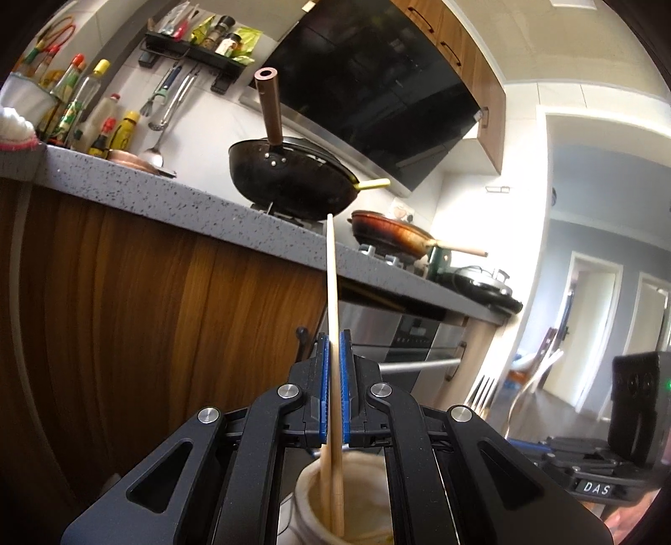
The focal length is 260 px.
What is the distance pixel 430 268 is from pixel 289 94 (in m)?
0.972

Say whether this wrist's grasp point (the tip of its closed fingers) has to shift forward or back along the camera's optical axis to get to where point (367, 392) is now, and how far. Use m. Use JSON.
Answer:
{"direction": "back", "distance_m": 0.054}

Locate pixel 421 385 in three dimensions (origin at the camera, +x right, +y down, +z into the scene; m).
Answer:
(0.251, 0.320, 0.682)

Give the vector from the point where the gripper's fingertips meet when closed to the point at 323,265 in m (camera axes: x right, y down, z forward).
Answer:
(-0.017, -0.051, 0.218)

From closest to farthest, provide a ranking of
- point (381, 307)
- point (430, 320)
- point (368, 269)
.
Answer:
point (368, 269) → point (381, 307) → point (430, 320)

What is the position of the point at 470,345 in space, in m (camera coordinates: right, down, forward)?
(0.503, 0.256, 0.851)

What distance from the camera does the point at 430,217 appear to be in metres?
1.418

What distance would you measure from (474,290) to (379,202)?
592 millimetres

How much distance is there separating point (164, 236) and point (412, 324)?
51.7cm

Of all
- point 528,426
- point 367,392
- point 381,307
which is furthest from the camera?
point 528,426

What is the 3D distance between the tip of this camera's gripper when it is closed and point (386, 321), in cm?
39.1

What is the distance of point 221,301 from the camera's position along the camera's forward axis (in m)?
0.303

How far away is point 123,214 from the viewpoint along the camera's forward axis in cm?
20.5

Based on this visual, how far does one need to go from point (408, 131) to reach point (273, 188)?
0.728m

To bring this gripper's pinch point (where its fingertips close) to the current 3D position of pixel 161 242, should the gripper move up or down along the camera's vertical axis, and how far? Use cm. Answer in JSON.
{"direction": "up", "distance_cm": 7.3}

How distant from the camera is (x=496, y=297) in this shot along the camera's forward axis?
80.8cm

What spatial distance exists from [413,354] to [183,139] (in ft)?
3.030

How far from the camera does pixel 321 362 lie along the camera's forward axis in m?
0.098

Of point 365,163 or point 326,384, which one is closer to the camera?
point 326,384

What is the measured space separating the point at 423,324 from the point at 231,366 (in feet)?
1.483

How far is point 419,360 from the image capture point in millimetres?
632

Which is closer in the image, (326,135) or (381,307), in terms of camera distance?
(381,307)

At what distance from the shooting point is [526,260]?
38.05 inches

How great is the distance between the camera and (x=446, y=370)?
76.9 cm

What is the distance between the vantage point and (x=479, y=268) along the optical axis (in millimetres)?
934

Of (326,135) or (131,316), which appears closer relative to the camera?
(131,316)

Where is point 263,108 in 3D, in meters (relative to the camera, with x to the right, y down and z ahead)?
(-0.109, -0.257, 0.323)
